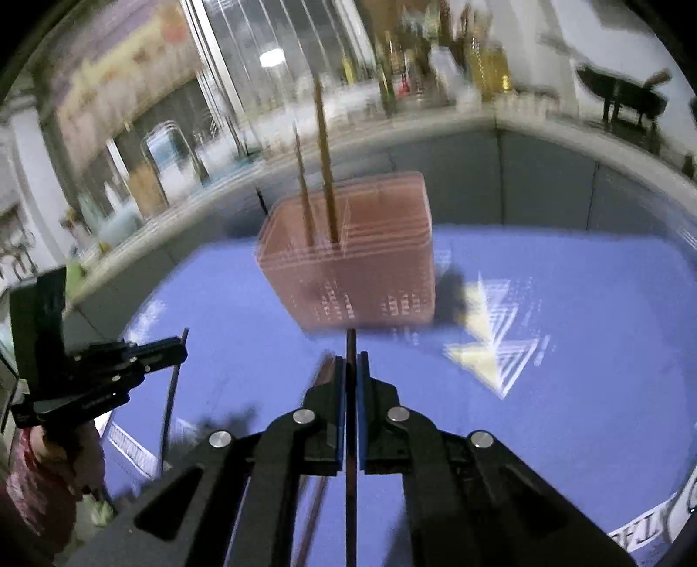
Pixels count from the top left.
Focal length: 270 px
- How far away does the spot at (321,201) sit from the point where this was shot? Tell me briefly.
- About 0.291 m.
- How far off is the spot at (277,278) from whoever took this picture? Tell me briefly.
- Approximately 0.259 m.
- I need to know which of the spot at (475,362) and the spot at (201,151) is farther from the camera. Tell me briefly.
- My answer is the spot at (201,151).
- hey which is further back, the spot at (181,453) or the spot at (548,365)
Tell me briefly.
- The spot at (181,453) lies farther out.
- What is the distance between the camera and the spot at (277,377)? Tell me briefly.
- The spot at (277,377) sits about 0.267 m away.
